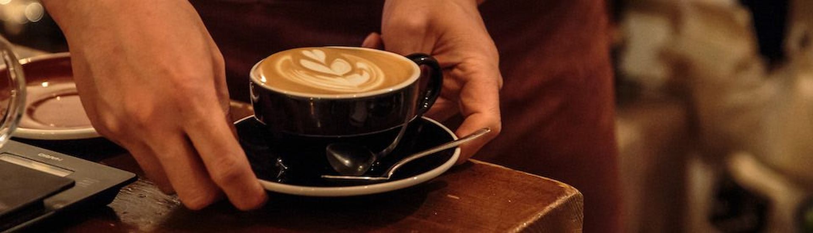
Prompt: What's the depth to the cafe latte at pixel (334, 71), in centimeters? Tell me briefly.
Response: Depth: 80.7 centimeters.

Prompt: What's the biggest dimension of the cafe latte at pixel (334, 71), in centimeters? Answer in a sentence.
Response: It's about 9.9 centimeters long.

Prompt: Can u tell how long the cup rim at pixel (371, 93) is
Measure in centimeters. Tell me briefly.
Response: Looks like 9.9 centimeters.

